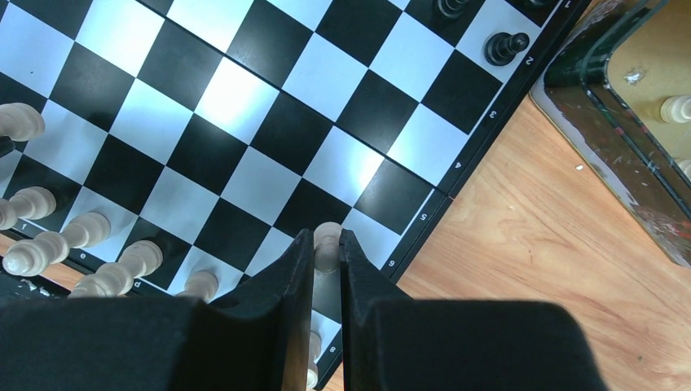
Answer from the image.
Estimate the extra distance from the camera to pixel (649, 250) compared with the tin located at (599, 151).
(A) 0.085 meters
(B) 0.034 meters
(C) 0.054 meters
B
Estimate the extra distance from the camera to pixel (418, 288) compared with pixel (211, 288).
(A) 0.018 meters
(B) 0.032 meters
B
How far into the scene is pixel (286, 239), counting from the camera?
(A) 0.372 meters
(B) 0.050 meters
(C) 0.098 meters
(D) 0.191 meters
D
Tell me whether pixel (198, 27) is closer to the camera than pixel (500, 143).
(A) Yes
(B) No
A
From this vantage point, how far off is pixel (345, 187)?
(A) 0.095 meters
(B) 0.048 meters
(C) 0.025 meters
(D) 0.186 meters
D
